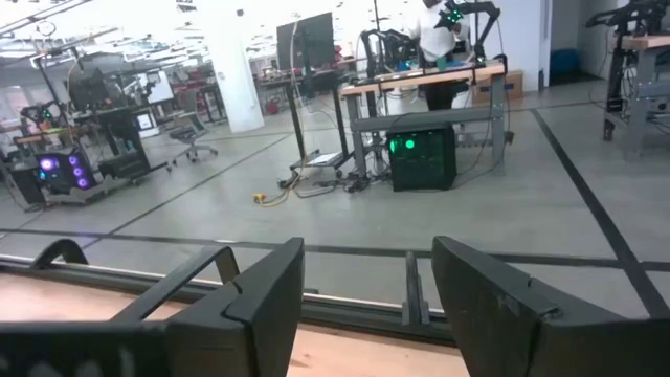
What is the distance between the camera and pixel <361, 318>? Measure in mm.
319 mm
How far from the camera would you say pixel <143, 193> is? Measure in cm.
365.6 cm
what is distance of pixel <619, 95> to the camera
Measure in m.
2.533 m
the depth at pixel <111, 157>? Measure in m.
4.023 m
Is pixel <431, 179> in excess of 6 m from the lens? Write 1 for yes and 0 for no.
0
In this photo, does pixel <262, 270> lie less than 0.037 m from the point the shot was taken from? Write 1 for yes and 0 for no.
0
